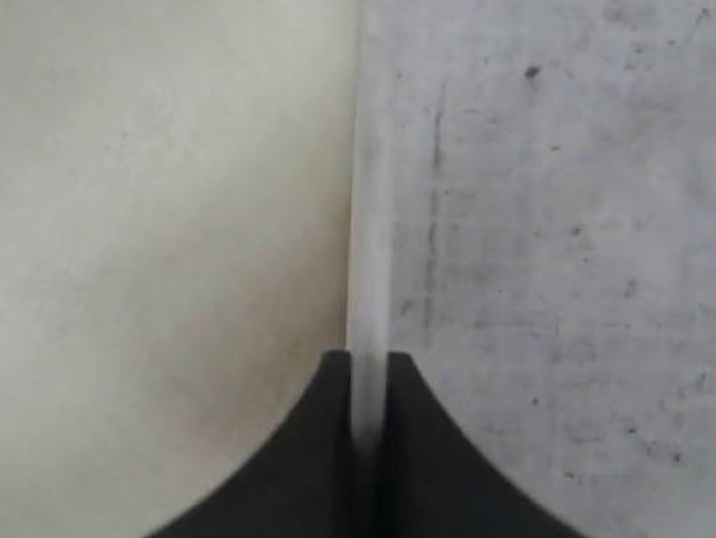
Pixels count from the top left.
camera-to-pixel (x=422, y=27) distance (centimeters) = 16.2
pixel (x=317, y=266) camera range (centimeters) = 17.9
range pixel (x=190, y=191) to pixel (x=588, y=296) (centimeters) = 10.0
